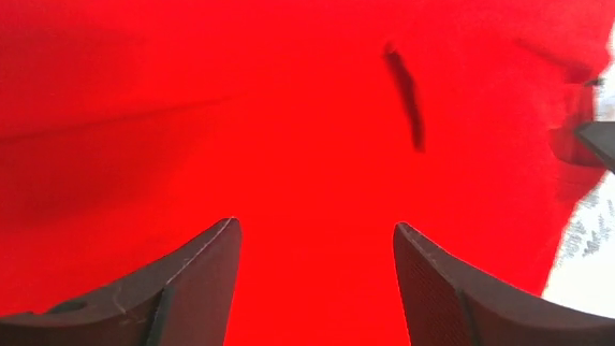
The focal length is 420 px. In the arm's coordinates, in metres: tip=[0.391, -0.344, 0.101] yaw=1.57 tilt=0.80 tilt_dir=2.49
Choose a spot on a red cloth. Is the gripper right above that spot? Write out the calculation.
Red cloth: at (121, 24)
Where the gripper would land: (234, 180)
Error right in the image: about -0.045 m
Error up in the image: about 0.071 m
Image right, in the arm's axes = (cos(yaw), sin(yaw)) = (cos(1.57), sin(1.57)) = (0.001, 1.000)
Image up, in the arm's axes = (-sin(yaw), cos(yaw)) = (-1.000, 0.001)
Move = error right * image right + error up * image up = -0.045 * (0.001, 1.000) + 0.071 * (-1.000, 0.001) = (-0.071, -0.045) m
Goal = tip + move = (0.391, -0.344) + (-0.071, -0.045) = (0.320, -0.389) m
Distance to move = sqrt((-0.071)^2 + (-0.045)^2) = 0.084 m
Lined up (within 0.02 m)? 0.084 >= 0.02, so no
